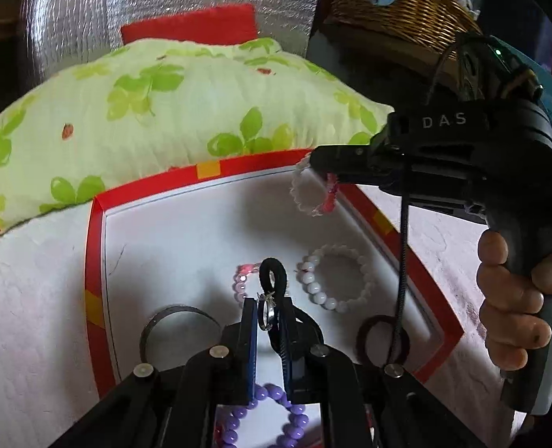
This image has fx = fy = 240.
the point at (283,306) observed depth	4.2 inches
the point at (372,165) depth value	4.9 inches
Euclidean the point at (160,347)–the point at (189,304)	1.5 inches
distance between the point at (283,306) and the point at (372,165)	3.5 inches
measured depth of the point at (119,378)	4.4 inches
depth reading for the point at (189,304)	6.4 inches
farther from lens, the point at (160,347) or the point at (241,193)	the point at (241,193)
